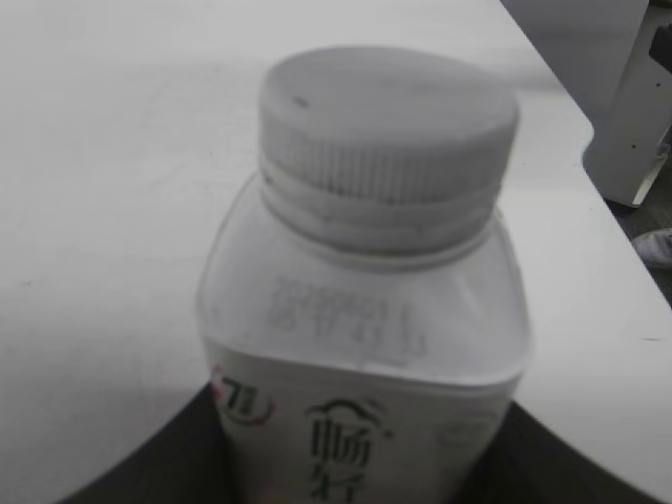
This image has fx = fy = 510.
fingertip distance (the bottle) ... 43mm
